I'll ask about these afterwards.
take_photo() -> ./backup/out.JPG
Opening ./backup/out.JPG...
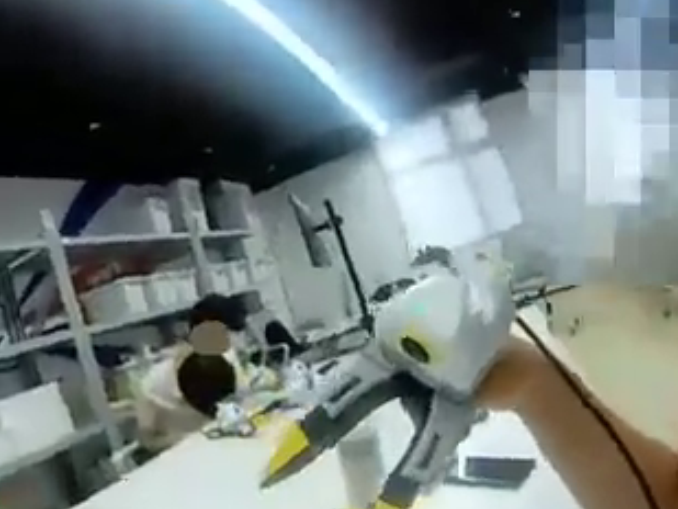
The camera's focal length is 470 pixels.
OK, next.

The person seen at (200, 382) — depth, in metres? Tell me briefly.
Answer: Looks like 1.64 m.
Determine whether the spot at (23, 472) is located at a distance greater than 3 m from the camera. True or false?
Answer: false
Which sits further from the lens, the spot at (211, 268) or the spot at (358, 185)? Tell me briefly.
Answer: The spot at (358, 185), by depth.
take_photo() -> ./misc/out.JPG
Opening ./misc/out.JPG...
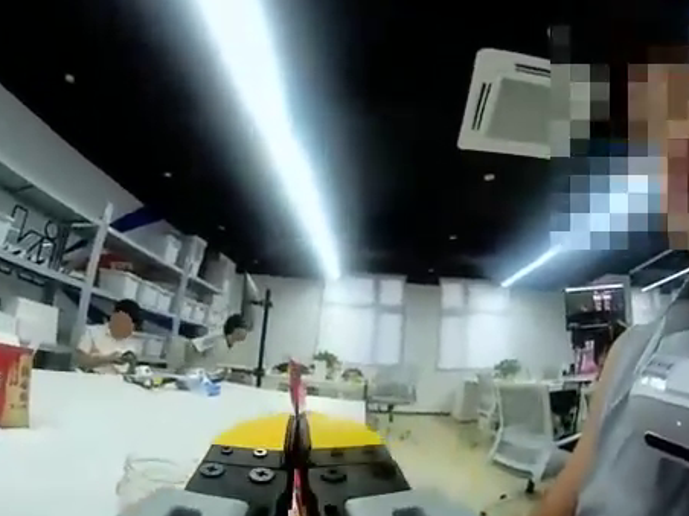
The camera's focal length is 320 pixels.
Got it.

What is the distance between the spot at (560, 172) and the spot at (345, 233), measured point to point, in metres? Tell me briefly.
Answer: roughly 2.67 m
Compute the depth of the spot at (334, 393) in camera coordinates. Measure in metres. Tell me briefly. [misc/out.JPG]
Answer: It's roughly 3.34 m from the lens.
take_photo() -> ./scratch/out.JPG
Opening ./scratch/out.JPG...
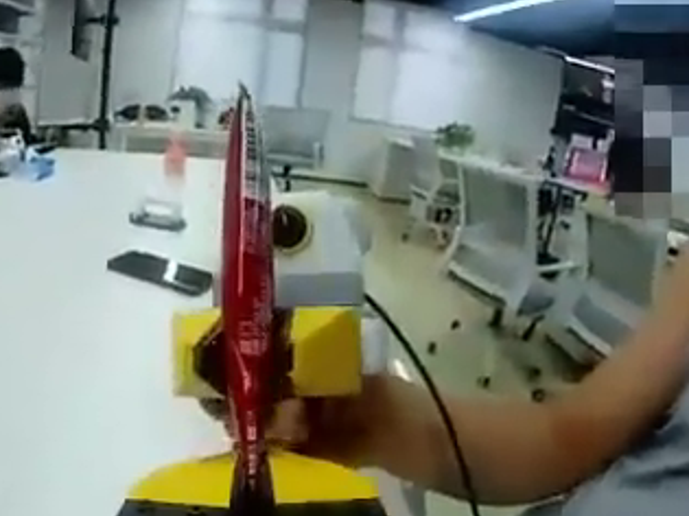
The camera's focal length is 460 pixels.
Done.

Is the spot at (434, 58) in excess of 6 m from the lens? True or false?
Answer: false
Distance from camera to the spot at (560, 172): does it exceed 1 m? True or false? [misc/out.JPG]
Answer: true
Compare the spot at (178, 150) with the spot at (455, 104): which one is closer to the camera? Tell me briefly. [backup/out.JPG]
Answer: The spot at (178, 150) sits closer.
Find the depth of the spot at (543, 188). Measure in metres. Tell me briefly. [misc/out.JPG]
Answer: It's about 2.65 m away.
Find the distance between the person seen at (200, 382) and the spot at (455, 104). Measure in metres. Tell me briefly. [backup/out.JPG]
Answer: That's roughly 4.84 m.
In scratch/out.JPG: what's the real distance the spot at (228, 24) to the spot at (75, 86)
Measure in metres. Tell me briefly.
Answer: ~1.87 m
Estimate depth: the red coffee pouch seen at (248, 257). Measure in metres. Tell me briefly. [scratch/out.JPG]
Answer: I'd say 0.12 m.
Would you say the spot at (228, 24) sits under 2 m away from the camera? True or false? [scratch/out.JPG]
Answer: false
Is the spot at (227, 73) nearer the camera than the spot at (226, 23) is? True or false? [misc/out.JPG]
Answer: false
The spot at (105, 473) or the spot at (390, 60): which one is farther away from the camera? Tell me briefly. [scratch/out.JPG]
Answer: The spot at (390, 60).
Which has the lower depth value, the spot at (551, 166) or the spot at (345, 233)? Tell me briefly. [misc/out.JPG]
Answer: The spot at (551, 166) is closest.
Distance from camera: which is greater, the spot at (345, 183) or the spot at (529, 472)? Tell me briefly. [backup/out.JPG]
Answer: The more distant is the spot at (345, 183).
